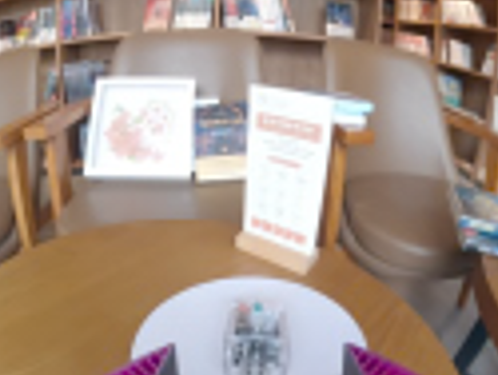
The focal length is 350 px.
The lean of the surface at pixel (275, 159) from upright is 0°.
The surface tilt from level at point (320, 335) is 1°.
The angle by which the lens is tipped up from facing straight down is 65°.
